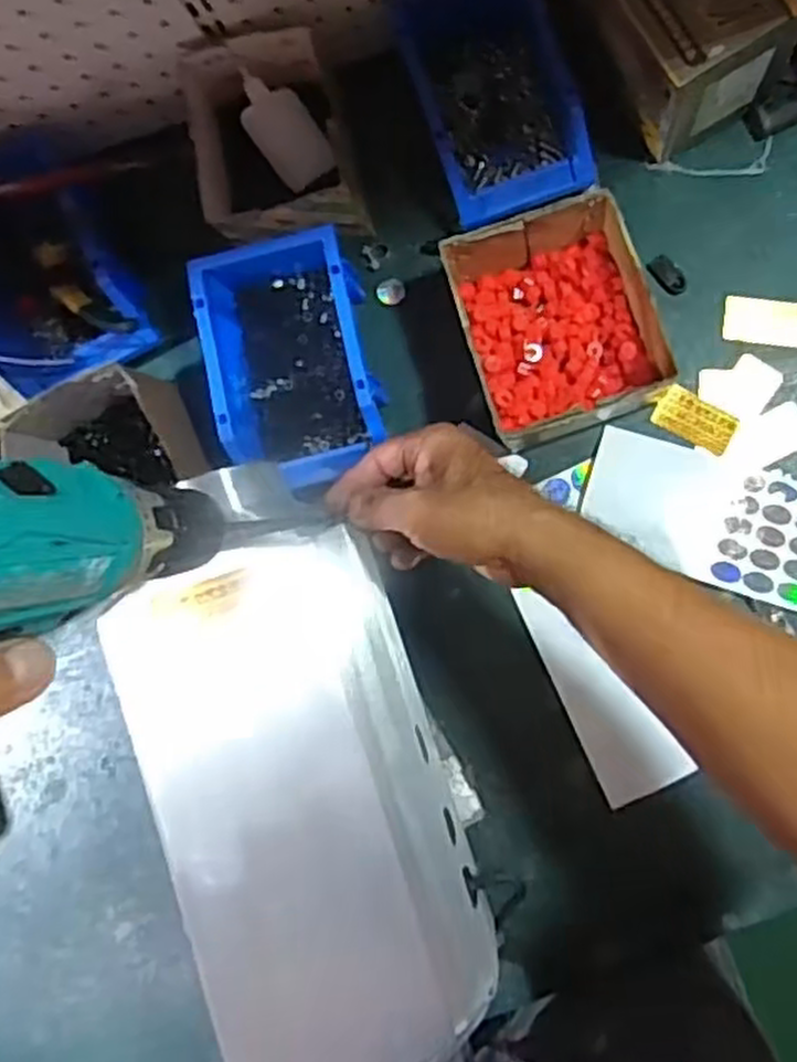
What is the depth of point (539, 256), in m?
0.594
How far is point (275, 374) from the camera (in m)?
0.614
